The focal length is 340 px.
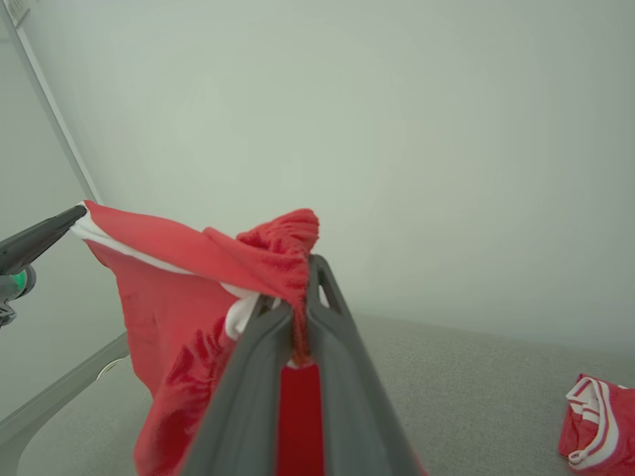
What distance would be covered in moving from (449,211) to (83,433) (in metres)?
0.643

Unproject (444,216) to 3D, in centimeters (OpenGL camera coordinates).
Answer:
(17.4, 3.0, -48.3)

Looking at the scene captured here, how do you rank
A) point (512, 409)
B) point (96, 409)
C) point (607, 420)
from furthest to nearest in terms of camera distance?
point (96, 409) → point (512, 409) → point (607, 420)

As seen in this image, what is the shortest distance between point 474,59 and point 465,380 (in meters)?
0.369

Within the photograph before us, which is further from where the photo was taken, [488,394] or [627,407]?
[488,394]

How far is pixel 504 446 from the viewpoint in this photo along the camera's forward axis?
33.5 cm

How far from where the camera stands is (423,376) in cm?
43.3

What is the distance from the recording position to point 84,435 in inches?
19.35

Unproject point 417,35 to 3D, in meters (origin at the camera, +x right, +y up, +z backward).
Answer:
(0.115, 0.234, -0.392)

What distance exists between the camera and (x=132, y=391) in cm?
54.6

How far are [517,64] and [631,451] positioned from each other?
36.7cm

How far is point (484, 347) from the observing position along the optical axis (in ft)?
1.492

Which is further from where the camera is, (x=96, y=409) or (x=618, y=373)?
(x=96, y=409)

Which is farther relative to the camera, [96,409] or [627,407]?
[96,409]

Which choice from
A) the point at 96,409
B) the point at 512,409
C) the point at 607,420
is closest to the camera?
the point at 607,420

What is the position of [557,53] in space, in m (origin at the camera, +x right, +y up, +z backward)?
(0.242, 0.186, -0.347)

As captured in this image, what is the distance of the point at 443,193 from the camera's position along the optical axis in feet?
1.535

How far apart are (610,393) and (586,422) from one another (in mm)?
36

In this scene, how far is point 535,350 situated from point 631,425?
15.5 cm

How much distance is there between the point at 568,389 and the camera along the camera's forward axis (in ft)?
1.228

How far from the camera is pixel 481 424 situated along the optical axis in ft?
1.182

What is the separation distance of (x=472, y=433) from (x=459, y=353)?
11.6cm

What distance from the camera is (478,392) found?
0.395 meters
